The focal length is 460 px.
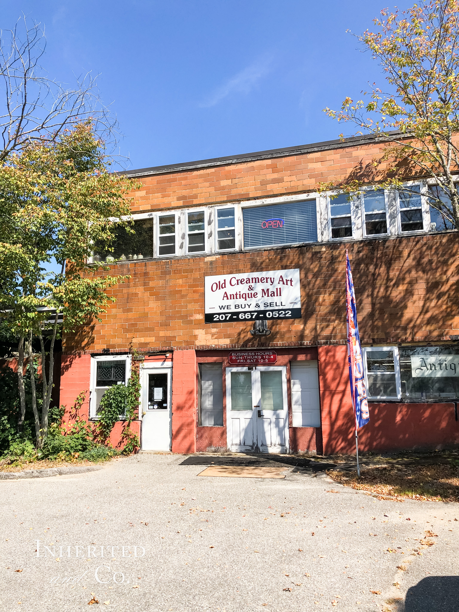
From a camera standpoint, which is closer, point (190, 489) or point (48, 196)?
point (190, 489)

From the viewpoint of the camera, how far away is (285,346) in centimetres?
1159

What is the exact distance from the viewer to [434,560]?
4.95 metres

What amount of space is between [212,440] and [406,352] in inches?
208

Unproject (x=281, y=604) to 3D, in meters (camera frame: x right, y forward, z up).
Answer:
(0.47, 4.14, -2.68)

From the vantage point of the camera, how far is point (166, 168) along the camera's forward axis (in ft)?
43.7

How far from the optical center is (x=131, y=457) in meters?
11.7

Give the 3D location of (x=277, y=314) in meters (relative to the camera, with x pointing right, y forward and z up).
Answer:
(1.23, 11.80, -0.23)

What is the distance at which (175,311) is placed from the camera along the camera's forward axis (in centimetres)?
1249

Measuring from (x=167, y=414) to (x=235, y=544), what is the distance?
684cm

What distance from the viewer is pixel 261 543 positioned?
5.59 meters

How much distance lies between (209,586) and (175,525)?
198cm

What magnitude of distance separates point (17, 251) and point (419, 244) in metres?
9.40

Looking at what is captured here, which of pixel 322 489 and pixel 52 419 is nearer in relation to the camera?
pixel 322 489

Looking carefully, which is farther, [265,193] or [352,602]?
[265,193]

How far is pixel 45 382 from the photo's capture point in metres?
12.3

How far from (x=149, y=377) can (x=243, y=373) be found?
2.59m

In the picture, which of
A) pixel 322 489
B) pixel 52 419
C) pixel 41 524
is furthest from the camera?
pixel 52 419

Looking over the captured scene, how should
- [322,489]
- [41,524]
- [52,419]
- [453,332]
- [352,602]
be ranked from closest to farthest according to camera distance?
[352,602], [41,524], [322,489], [453,332], [52,419]

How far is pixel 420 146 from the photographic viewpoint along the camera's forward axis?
11.7 m

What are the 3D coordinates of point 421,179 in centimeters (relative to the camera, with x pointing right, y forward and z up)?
(478, 1152, 316)

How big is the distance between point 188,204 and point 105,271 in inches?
120

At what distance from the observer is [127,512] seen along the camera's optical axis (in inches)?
279
